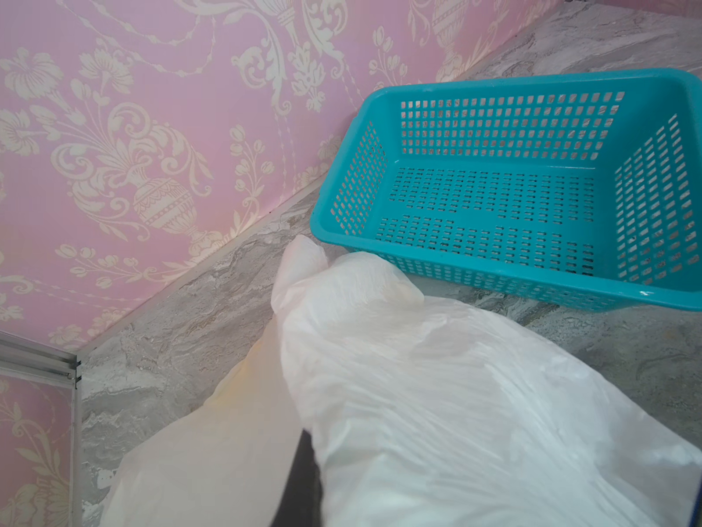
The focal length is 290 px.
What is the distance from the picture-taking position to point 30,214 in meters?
0.34

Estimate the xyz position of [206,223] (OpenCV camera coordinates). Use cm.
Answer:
(-25.6, -6.5, 49.8)

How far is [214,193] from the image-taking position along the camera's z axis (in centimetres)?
47.1

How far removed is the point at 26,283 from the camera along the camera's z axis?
389mm

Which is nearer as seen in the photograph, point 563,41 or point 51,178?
point 51,178

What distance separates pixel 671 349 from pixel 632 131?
239mm

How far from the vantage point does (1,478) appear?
34.7 cm

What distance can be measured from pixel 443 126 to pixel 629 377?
0.35 metres

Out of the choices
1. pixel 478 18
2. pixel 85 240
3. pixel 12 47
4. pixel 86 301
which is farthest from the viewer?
pixel 478 18

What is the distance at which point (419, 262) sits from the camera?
0.35 m

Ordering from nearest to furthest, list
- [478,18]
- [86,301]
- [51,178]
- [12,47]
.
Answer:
[12,47], [51,178], [86,301], [478,18]

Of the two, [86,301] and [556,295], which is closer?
[556,295]

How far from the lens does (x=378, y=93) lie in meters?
0.45

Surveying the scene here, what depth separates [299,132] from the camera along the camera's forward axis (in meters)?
0.49

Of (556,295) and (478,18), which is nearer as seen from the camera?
(556,295)

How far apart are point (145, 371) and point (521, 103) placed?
2.116ft

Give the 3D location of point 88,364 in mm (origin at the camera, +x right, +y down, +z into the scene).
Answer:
(-442, 159, 459)

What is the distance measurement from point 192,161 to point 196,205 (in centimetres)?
7.3

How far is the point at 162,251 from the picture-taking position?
48.1 centimetres

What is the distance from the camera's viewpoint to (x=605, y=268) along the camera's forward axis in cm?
36.6

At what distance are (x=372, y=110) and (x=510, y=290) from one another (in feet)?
0.99

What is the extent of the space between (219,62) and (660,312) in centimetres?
56.7

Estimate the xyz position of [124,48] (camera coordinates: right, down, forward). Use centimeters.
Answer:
(-25.6, -22.7, 30.6)
